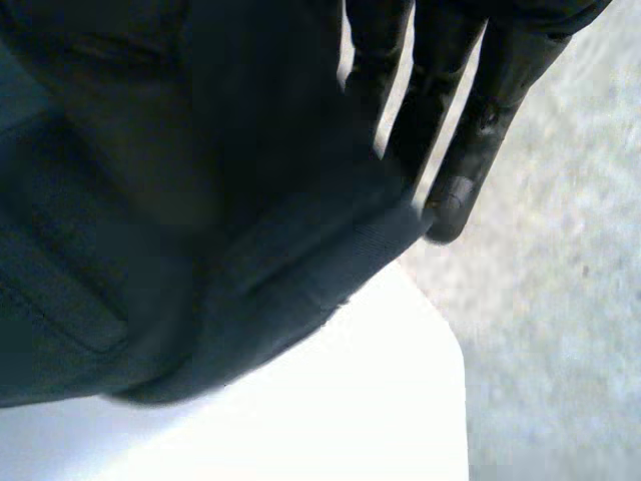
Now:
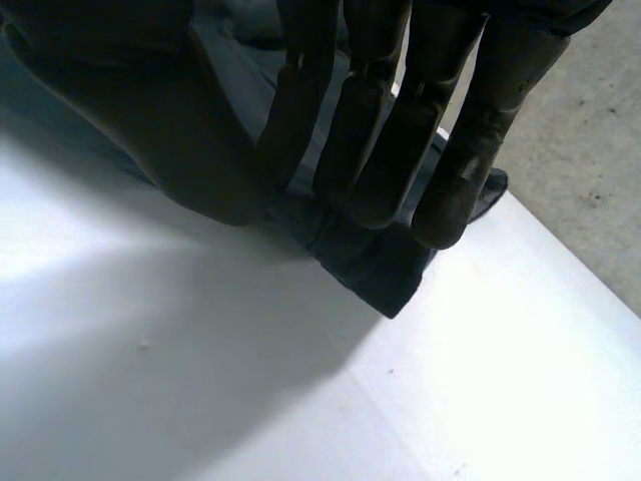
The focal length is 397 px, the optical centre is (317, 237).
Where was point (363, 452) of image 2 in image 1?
out of view
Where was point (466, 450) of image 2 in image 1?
out of view
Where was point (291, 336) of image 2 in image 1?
out of view
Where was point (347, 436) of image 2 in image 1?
out of view
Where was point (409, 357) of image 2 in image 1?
out of view
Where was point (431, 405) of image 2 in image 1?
out of view
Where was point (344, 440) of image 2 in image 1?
out of view
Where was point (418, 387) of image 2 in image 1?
out of view
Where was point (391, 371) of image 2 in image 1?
out of view
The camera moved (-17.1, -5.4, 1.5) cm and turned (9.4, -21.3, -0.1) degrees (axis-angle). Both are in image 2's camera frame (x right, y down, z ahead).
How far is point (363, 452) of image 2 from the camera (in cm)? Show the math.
In image 1: out of view, so can't triangulate
Depth by eye ≈ 15.5 cm
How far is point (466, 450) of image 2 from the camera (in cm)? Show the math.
In image 1: out of view, so can't triangulate
Depth by eye ≈ 18.5 cm
